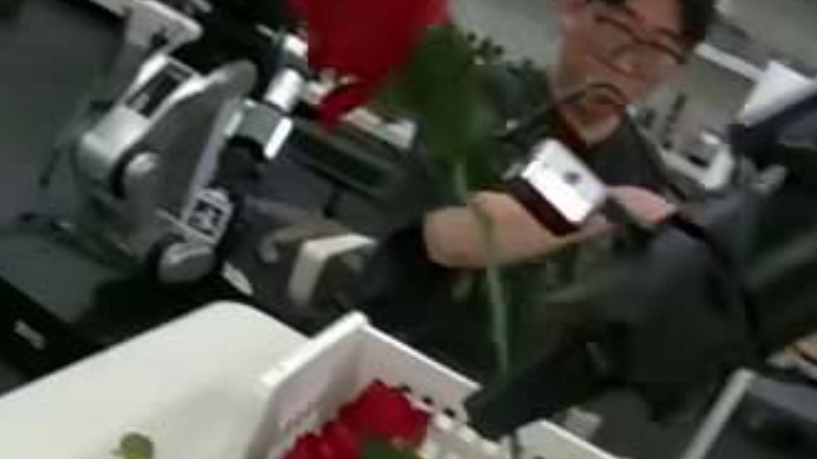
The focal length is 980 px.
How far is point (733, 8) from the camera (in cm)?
500.0
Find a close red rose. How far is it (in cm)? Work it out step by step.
Position in the image: (381, 410)
Endpoints: (345, 406), (428, 420)
Size in pixels = √((428 - 345)² + (420 - 406)²) = 84 px
Real size ≈ 8.1 cm
Distance from the camera = focal length · real size / size in pixels = 980 · 8.1 / 84 = 94.5 cm
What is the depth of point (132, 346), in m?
0.972
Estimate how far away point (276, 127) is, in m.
2.132
